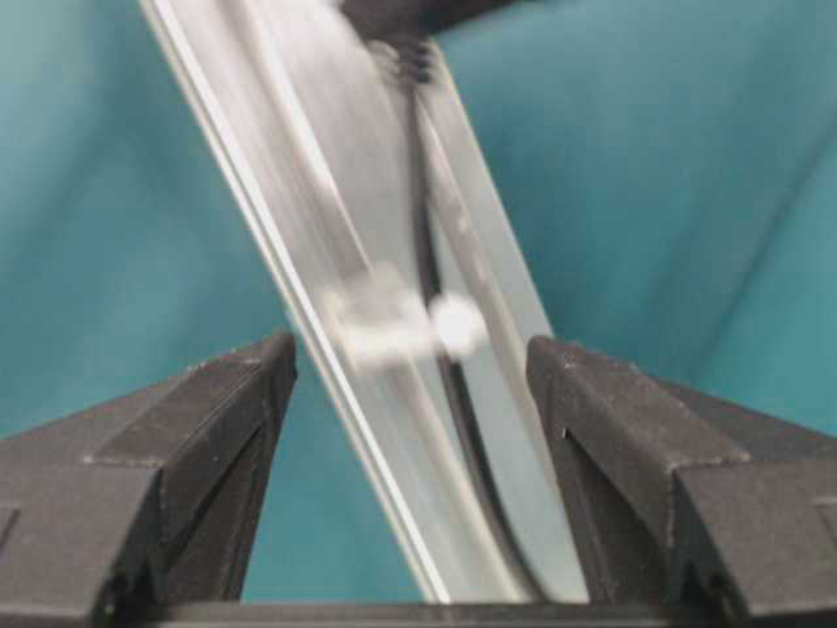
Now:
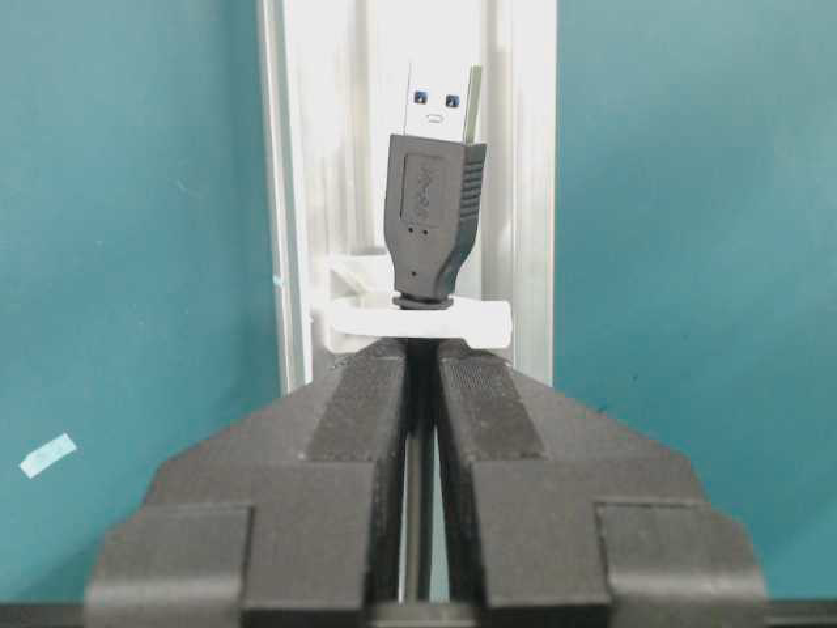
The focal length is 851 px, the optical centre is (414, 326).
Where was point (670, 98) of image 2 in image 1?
out of view
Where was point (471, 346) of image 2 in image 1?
moved
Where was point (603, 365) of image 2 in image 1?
out of view
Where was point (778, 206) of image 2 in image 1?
out of view
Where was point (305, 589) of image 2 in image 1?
on the gripper
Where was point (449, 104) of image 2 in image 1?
out of view
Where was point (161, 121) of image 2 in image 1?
out of view
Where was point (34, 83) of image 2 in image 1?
out of view
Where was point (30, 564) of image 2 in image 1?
out of view
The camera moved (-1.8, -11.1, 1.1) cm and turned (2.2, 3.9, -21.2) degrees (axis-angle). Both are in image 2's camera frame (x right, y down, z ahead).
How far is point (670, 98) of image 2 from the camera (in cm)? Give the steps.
Match in image 1: out of view, so can't triangulate
Depth ~ 22.7 cm
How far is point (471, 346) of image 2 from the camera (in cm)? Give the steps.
Match in image 1: it moved, so can't triangulate
Depth ~ 13.4 cm
